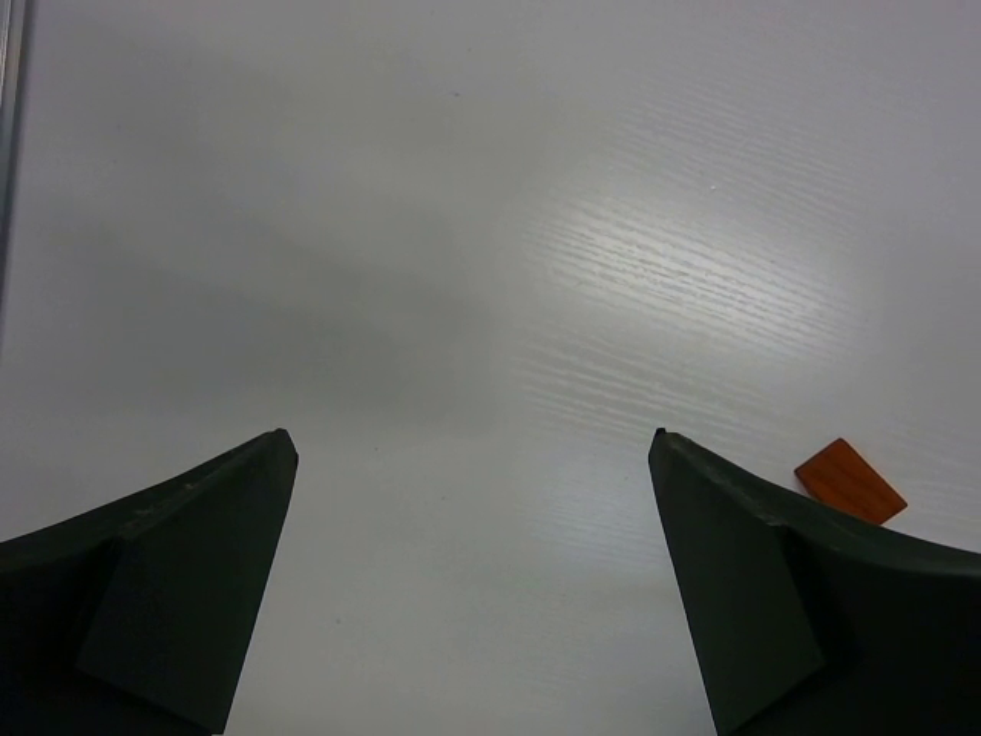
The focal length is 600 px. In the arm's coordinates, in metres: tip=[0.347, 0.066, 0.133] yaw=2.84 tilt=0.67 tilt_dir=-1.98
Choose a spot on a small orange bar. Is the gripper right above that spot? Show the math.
Small orange bar: at (836, 476)
Where the gripper would land: (456, 353)
Gap right in the picture ~ 0.187 m
Gap up in the picture ~ -0.064 m
Picture right, in the arm's axes = (cos(yaw), sin(yaw)) = (cos(2.84), sin(2.84)) = (-0.955, 0.297)
Picture up, in the arm's axes = (-sin(yaw), cos(yaw)) = (-0.297, -0.955)
Move = gap right * picture right + gap up * picture up = 0.187 * (-0.955, 0.297) + (-0.064) * (-0.297, -0.955) = (-0.160, 0.117) m
Target = tip + move = (0.347, 0.066) + (-0.160, 0.117) = (0.187, 0.183) m
Length of the move = sqrt((-0.160)**2 + 0.117**2) = 0.198 m
Lined up (within 0.02 m)? 0.198 >= 0.02, so no
